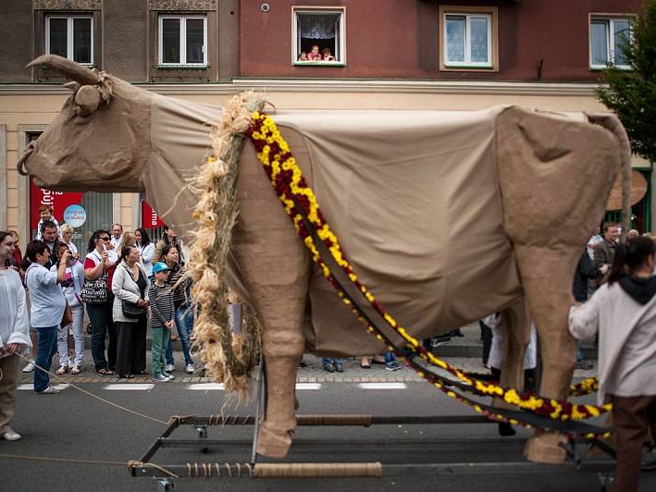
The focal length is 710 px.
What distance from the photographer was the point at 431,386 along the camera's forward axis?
868 cm

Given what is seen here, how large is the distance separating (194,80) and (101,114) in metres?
11.4

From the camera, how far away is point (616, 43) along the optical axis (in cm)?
1615

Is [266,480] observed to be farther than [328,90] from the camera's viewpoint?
No

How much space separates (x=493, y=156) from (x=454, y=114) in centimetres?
40

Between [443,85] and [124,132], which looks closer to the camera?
[124,132]

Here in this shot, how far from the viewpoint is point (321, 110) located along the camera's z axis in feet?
52.1

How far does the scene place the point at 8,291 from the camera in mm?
6619

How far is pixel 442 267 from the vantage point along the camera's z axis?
15.6 feet

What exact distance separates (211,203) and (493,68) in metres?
13.1

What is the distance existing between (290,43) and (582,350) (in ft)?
31.0

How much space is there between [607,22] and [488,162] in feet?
44.7

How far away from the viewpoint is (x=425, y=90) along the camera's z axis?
52.3 feet

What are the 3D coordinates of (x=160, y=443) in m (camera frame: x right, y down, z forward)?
(-1.22, 1.44, 5.20)

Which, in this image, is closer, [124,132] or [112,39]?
[124,132]

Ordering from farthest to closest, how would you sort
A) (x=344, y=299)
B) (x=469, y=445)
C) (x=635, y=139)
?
(x=635, y=139), (x=469, y=445), (x=344, y=299)

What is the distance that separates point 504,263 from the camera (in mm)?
4923

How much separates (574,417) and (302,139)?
8.30 feet

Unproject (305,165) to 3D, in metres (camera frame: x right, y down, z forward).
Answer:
(-0.15, -0.54, 4.75)

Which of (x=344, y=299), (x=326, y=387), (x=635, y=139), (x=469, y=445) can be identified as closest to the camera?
(x=344, y=299)

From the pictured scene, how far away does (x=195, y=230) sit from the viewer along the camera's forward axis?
4.74 m

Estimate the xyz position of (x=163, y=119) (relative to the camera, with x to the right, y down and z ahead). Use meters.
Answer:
(-1.16, -0.89, 5.01)

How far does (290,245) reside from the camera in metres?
4.73
